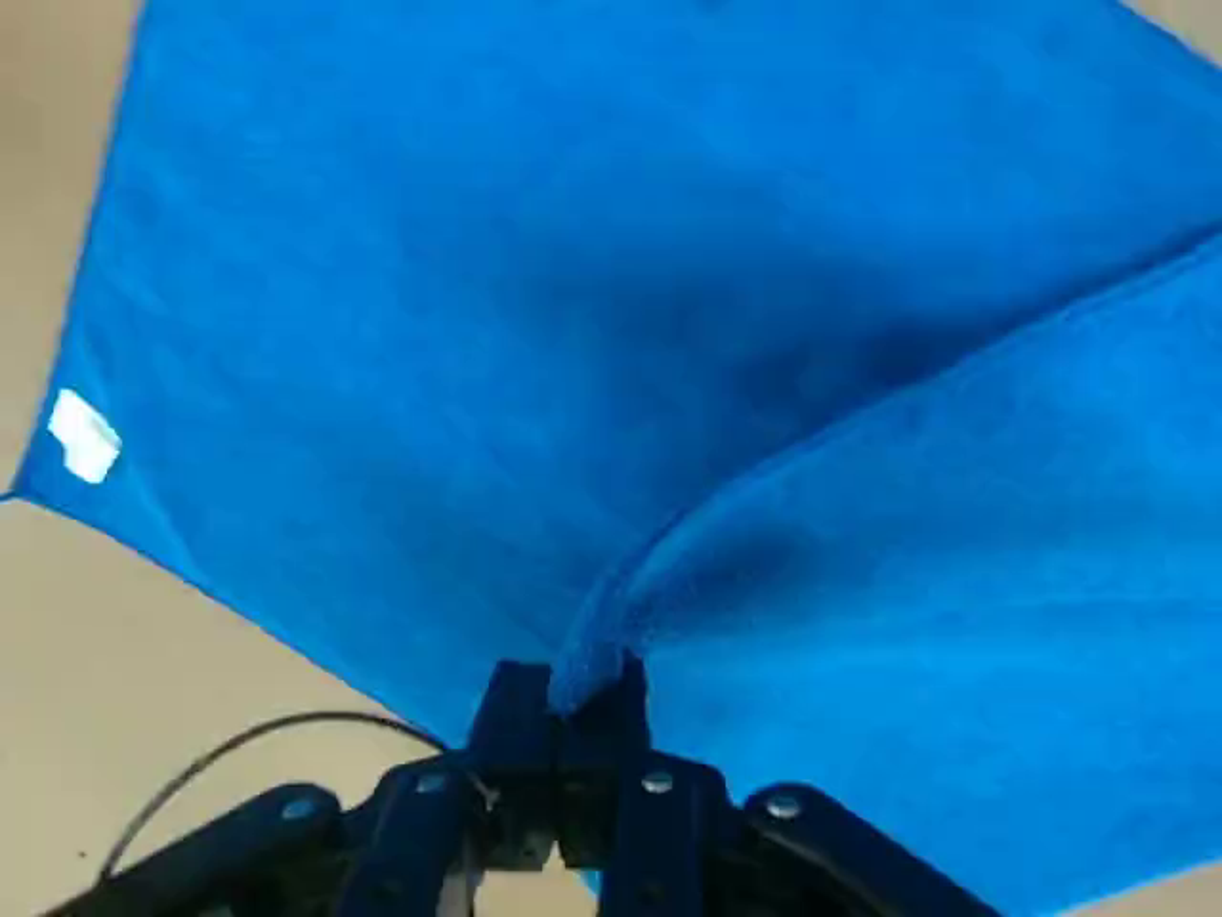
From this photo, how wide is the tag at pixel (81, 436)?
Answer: 3.1 cm
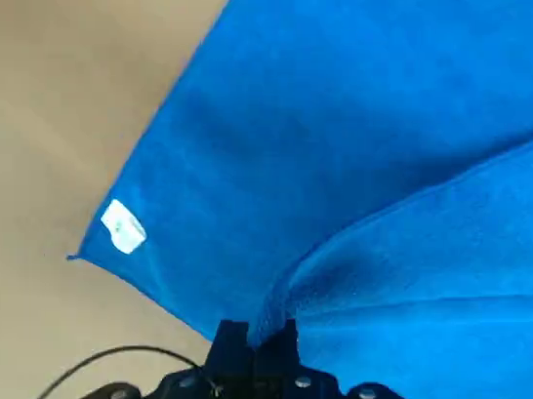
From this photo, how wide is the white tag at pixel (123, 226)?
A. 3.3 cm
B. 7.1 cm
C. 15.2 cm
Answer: A
